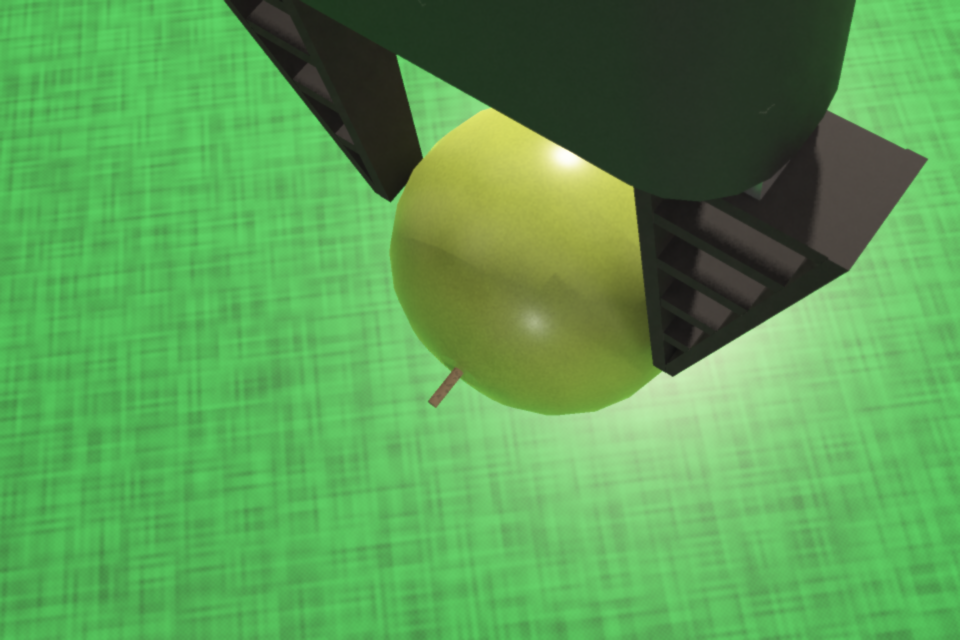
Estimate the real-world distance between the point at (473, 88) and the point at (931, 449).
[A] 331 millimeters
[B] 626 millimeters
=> A
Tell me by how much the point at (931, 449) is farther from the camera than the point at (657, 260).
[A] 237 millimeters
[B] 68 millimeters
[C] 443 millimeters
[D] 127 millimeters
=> A
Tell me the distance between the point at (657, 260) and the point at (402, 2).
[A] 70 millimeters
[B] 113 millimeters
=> A
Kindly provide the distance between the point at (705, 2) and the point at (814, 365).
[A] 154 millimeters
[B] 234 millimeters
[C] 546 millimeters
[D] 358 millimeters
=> D
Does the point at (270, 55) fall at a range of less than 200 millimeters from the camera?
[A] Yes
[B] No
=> B
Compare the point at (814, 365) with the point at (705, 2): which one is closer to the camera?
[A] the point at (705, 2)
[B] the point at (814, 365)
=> A
